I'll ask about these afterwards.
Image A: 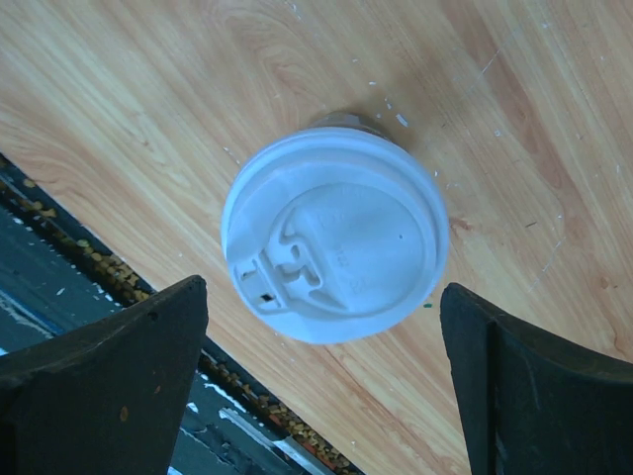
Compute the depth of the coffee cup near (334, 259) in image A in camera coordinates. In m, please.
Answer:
about 0.161 m
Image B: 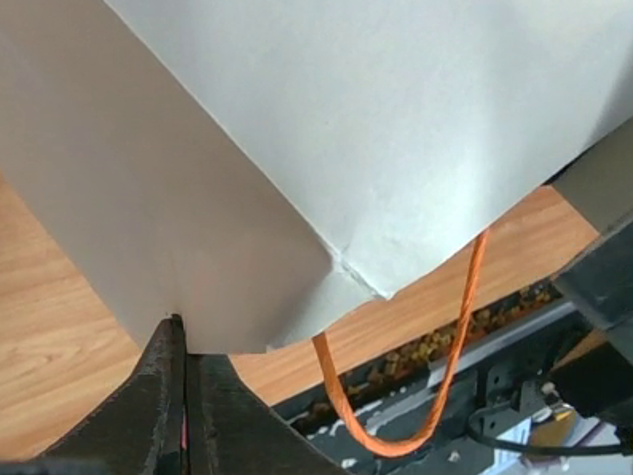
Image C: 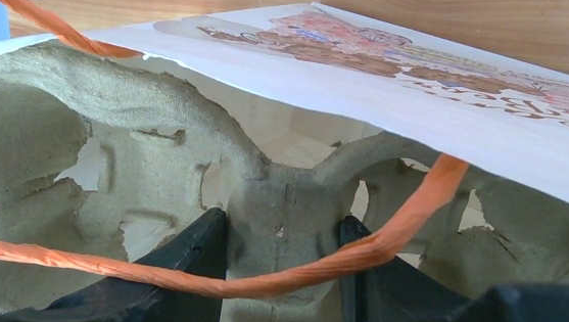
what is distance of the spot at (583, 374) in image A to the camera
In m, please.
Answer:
about 0.063 m
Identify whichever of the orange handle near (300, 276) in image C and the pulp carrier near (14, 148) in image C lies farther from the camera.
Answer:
the pulp carrier
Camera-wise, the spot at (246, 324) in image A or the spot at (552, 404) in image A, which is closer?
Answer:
the spot at (552, 404) in image A
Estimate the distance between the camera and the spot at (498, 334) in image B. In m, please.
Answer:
about 0.547 m
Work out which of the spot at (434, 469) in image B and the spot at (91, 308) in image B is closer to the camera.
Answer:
the spot at (91, 308) in image B
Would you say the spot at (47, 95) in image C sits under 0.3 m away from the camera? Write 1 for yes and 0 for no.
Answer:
1
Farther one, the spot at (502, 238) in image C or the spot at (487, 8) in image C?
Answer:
the spot at (487, 8) in image C
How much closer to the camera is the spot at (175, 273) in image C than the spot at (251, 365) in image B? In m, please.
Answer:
0.294 m
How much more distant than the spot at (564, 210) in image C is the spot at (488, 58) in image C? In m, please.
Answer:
about 0.166 m
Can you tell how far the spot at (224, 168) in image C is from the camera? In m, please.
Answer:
about 0.131 m
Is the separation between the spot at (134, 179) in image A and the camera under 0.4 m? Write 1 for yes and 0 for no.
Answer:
1
